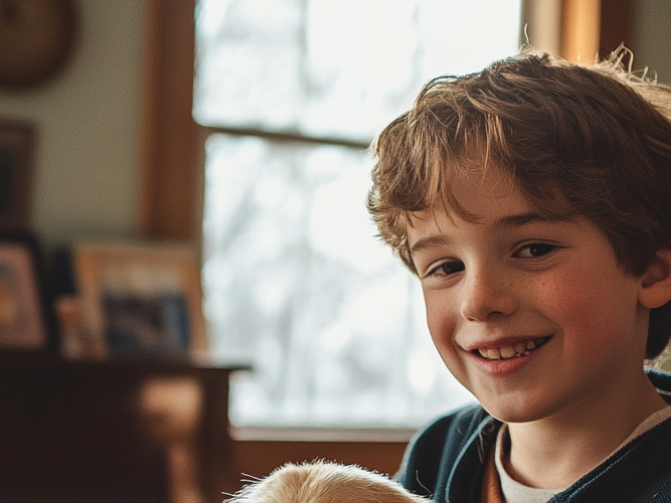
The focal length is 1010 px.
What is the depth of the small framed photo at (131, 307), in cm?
258.8
